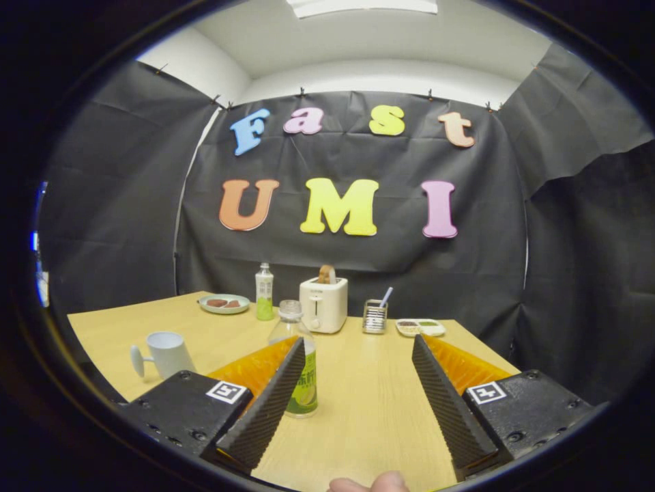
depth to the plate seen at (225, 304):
0.75 m
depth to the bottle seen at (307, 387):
0.23 m
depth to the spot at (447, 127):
0.82 m
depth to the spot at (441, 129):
0.85 m
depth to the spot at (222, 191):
1.05 m
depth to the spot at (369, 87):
0.96 m
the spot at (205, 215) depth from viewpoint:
1.04 m
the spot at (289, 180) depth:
1.00 m
